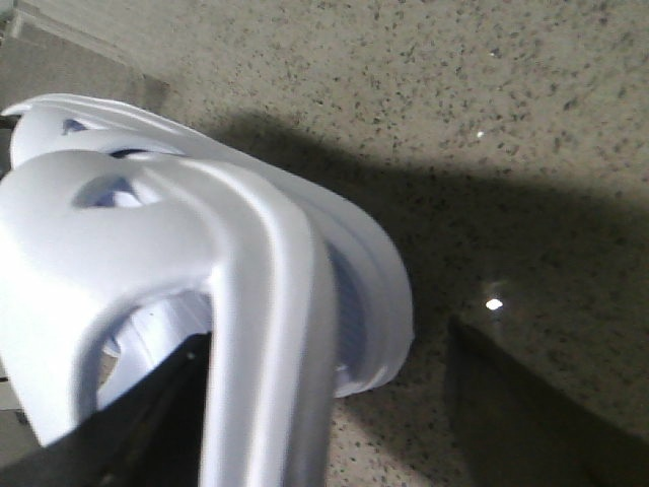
**Question:** Which is closest to the camera between the surface at (528, 167) and the surface at (120, 463)?
1) the surface at (120, 463) 2) the surface at (528, 167)
**Answer:** 1

**Question:** Which of the surface at (222, 38) and the surface at (92, 57) is at the greater distance from the camera?
1) the surface at (92, 57) 2) the surface at (222, 38)
**Answer:** 1

**Question:** How far off is the surface at (421, 129) from whoever took this picture?
1) 31.2 cm 2) 20.8 cm
**Answer:** 2

**Question:** Which is further into the scene, the surface at (239, 301) or the surface at (344, 356)?
1) the surface at (344, 356) 2) the surface at (239, 301)
**Answer:** 1

**Question:** Distance from the surface at (120, 463) to the surface at (344, 356)?
1) 19.9 cm 2) 9.6 cm
**Answer:** 2

**Question:** Next, the distance between the surface at (92, 57) and the surface at (239, 301).
1) 14.8 cm 2) 35.3 cm 3) 54.7 cm 4) 22.8 cm
**Answer:** 3

